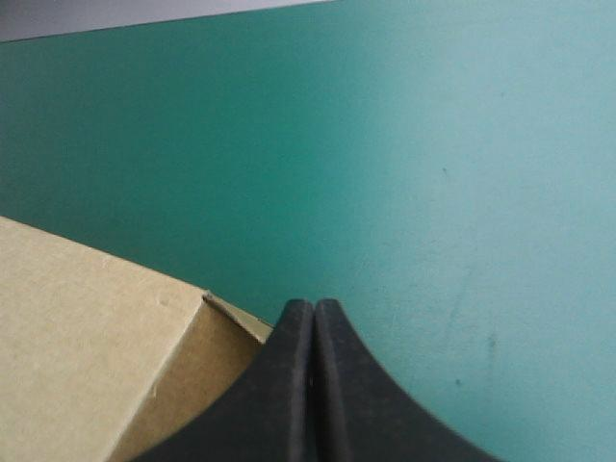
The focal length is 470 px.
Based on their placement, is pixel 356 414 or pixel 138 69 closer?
pixel 356 414

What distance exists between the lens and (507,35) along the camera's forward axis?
1.480 ft

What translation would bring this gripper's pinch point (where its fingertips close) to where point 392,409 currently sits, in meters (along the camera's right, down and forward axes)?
(0.012, -0.002, -0.050)

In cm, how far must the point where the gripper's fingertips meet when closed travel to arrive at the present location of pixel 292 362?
3.5

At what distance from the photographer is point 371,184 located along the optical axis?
0.436 metres

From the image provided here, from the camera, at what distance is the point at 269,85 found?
52.0cm

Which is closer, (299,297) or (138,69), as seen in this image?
(299,297)

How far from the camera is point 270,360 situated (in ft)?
0.291

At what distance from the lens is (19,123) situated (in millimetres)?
619

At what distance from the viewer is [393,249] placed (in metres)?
0.404

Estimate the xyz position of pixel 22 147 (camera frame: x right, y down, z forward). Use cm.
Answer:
(-35.5, -7.6, 59.9)

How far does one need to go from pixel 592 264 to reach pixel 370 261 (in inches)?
6.50

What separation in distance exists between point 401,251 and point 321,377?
0.317 metres

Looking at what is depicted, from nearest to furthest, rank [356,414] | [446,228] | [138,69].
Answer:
[356,414]
[446,228]
[138,69]

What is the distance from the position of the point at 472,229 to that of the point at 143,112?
1.277 feet

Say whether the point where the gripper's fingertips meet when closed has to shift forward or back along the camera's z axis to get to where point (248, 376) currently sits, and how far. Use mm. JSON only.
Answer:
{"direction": "back", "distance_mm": 39}

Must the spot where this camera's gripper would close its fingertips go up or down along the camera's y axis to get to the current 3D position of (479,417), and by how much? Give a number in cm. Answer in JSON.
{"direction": "down", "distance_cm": 11.4}

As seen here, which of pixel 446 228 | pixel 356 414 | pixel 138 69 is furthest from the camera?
pixel 138 69

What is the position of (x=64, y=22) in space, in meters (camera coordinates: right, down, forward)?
(-0.342, -0.262, 0.675)

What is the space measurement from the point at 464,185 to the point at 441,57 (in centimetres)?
14.0

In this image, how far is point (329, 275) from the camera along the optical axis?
16.24 inches

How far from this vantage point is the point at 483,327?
1.175 ft

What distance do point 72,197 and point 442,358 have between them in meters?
0.427

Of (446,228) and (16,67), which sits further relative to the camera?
(16,67)

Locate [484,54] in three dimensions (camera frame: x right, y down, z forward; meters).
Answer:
(0.167, -0.145, 0.451)

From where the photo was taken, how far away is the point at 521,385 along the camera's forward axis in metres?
0.336

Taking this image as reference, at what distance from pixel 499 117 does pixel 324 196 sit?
0.169 meters
